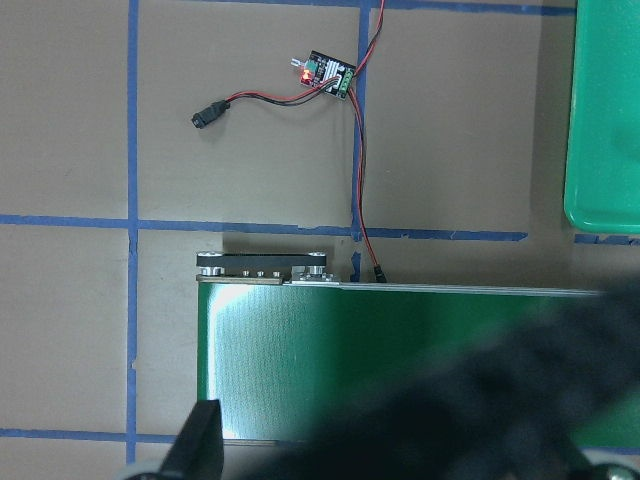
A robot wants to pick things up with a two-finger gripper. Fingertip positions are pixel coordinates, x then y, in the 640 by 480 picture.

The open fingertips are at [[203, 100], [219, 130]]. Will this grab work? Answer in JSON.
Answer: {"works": true}

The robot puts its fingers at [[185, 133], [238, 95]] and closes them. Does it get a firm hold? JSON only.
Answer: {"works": true}

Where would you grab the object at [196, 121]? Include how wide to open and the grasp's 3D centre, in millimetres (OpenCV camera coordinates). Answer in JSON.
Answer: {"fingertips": [[202, 100], [222, 129]], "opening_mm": 36, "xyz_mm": [-116, -133, 486]}

